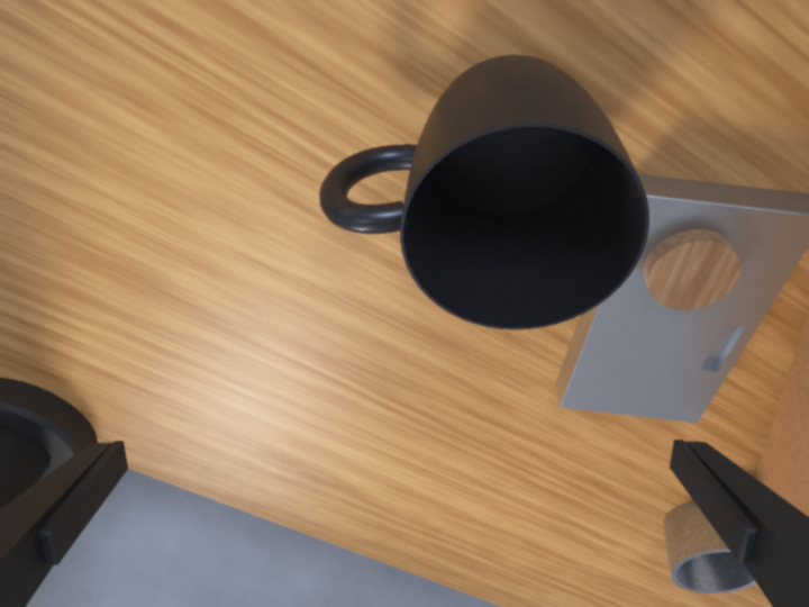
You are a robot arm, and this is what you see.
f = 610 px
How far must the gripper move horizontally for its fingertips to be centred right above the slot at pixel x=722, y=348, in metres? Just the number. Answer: 0.175
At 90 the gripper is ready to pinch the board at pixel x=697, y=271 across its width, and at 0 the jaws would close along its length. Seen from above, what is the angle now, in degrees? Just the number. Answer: 85
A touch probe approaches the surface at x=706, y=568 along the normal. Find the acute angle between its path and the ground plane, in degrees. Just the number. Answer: 5
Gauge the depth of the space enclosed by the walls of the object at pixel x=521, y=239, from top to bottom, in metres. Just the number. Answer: 0.067
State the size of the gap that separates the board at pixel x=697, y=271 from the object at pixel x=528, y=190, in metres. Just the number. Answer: 0.020
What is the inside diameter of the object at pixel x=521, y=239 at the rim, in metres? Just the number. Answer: 0.072
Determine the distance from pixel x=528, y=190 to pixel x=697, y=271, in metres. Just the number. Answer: 0.076
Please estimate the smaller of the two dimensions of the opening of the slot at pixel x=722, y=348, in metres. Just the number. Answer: 0.009
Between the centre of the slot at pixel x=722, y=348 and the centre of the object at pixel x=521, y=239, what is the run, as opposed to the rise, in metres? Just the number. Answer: 0.144
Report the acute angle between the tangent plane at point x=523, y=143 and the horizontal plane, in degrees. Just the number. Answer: 0
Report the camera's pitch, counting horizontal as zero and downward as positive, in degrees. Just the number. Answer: 50
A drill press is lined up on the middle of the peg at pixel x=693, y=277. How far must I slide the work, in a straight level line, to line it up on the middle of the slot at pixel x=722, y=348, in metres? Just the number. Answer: 0.055
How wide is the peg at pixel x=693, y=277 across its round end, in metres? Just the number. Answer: 0.036
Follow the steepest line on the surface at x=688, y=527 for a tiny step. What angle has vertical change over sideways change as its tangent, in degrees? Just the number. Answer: 83
